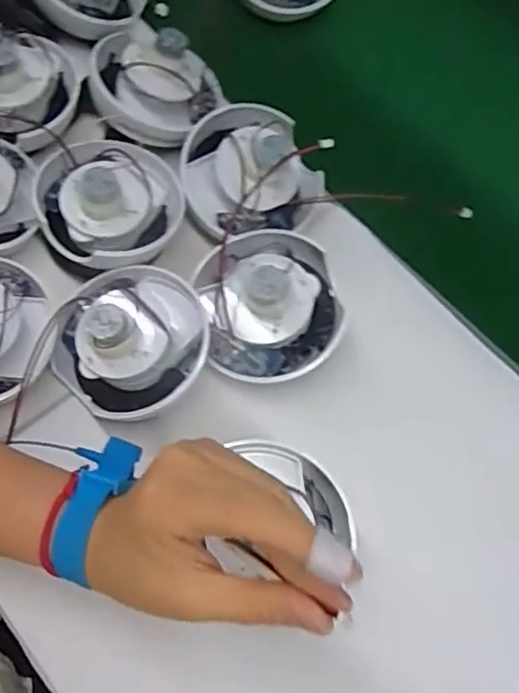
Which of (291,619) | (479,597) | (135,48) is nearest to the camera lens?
(291,619)

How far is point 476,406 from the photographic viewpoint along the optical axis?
58.1 cm

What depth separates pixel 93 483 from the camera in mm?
322

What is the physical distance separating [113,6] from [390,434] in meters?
0.439

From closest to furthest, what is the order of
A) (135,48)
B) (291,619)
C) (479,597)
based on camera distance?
(291,619) < (135,48) < (479,597)

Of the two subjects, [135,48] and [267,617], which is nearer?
[267,617]

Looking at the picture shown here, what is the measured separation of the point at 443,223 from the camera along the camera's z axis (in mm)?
771

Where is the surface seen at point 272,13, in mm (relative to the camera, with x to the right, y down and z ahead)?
(6, -298, 598)

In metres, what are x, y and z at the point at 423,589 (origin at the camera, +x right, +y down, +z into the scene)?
(0.130, 0.205, 0.591)

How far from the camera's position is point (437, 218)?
768 mm

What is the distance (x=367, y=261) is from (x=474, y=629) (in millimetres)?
310

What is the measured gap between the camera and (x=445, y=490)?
1.953 ft

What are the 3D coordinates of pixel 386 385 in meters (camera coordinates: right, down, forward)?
(0.100, 0.033, 0.584)

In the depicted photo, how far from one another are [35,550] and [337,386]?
0.327 metres

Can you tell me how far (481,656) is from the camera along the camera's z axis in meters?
0.563

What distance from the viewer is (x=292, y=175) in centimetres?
48.9

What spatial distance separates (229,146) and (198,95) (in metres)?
0.065

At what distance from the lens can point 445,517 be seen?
23.44 inches

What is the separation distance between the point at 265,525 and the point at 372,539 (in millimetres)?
381

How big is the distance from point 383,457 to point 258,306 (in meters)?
0.235

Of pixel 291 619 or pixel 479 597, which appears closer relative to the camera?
pixel 291 619

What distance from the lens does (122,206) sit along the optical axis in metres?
0.439
